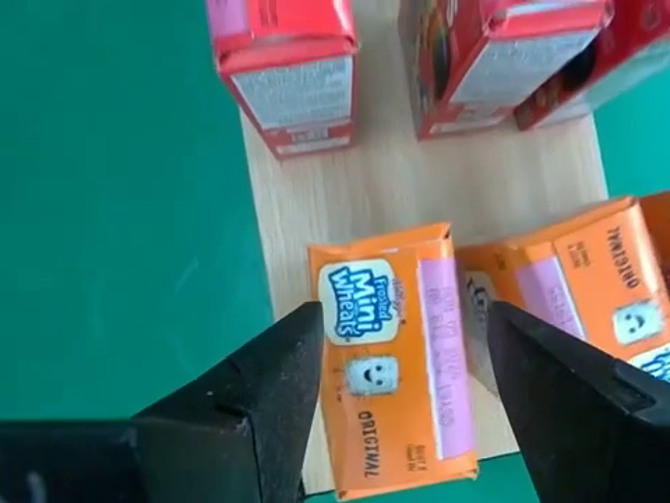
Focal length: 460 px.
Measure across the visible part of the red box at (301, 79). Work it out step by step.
True size ≈ 4.2 cm
Opposite edges: (222, 79), (355, 79)
Apparent size = 355 − 222 = 133 px
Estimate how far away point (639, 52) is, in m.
0.15
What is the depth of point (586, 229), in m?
0.13
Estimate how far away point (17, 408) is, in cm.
27.9
